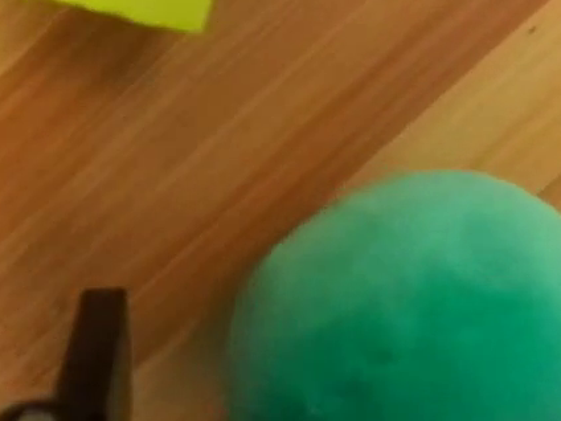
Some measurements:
hey which is further back, pixel 486,372 or pixel 140,244
Return JSON.
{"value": "pixel 140,244"}

From this vantage point, how far off is pixel 367,139 (centimeters)? Return JSON.
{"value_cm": 19.2}

Which one is more distant from the lens: pixel 377,278 or pixel 139,106? Return JSON.
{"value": "pixel 139,106"}

Depth estimate for pixel 132,342, please. I need it in centimeters. Return JSON.
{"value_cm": 19.8}

